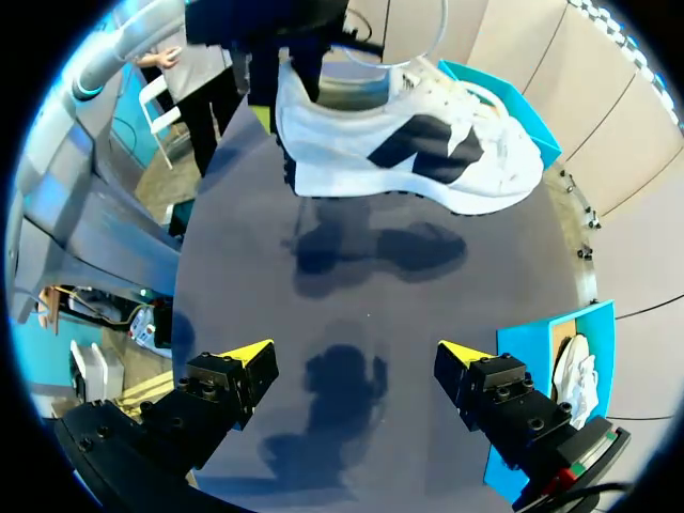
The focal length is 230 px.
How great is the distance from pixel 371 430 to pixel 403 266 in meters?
0.294

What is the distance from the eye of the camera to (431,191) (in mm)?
192

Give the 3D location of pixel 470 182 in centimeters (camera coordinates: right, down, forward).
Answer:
(10.0, -7.1, 17.0)

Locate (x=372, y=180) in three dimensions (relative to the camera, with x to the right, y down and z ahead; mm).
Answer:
(14, -74, 191)

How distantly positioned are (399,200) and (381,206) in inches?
1.62

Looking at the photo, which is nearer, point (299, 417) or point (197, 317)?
point (299, 417)

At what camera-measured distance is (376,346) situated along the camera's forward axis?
1.140 feet

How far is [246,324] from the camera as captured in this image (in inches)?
13.68

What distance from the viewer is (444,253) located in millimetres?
401

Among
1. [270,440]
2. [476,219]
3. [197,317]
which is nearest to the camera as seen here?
[270,440]

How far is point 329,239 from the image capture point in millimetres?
400

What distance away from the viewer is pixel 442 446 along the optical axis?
289mm

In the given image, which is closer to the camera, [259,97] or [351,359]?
[259,97]

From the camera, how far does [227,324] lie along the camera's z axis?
34.4 cm

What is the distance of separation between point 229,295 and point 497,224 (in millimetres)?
569

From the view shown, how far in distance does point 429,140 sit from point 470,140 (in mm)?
39

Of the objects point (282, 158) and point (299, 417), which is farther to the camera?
point (282, 158)

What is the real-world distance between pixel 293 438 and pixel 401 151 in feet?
1.425

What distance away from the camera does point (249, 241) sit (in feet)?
1.293

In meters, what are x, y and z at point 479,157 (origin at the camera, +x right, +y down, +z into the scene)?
(0.104, -0.090, 0.156)

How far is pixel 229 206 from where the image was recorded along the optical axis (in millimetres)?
415

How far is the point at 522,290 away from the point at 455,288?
17.3 centimetres

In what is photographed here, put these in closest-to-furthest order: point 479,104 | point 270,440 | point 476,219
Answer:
point 479,104, point 270,440, point 476,219
